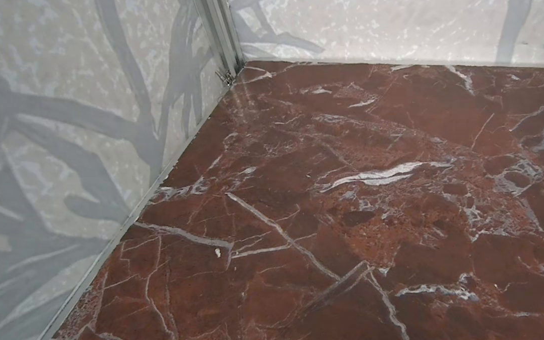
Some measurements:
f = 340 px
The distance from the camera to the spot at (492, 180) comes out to 27.3 cm.
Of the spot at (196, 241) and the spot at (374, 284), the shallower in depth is the spot at (374, 284).
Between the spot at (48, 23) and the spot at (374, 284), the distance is 34.4 cm.
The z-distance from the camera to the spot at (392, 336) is 21.4 cm.
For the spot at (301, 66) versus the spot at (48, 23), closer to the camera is the spot at (48, 23).
